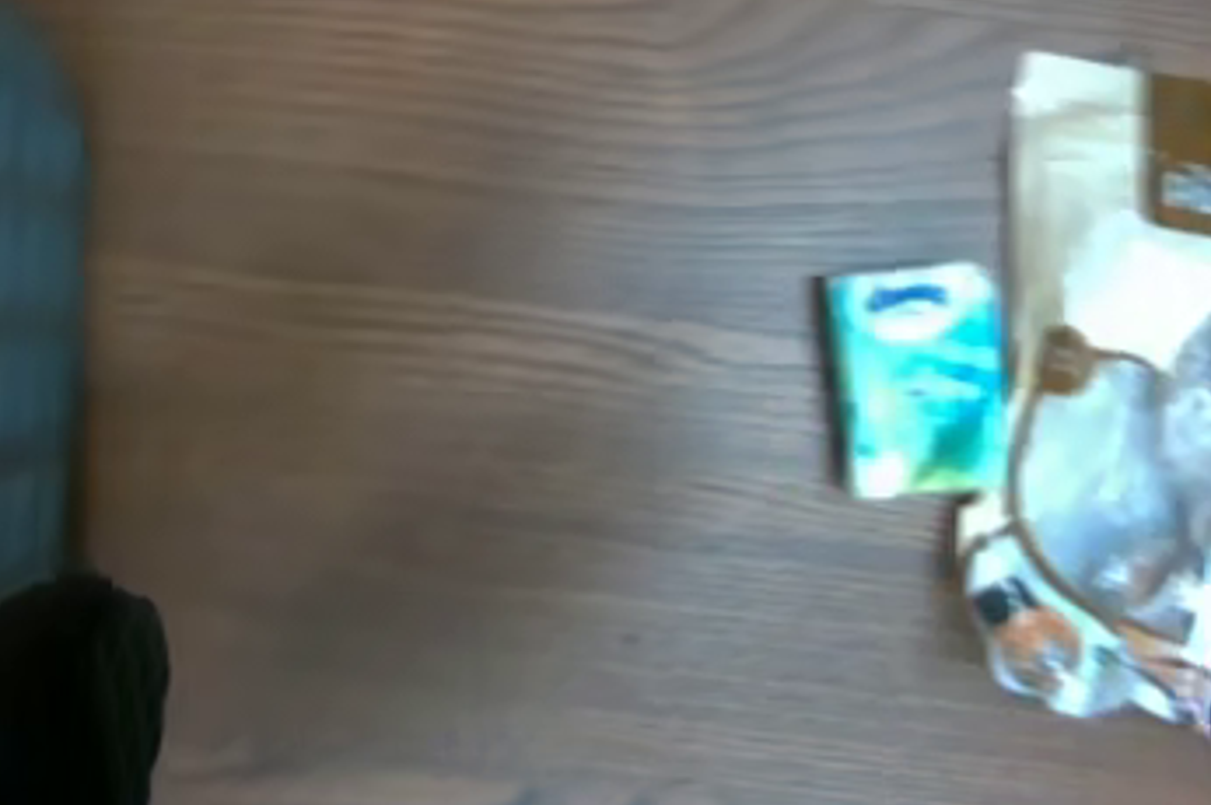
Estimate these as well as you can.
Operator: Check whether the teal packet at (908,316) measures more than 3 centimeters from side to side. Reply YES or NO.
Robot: YES
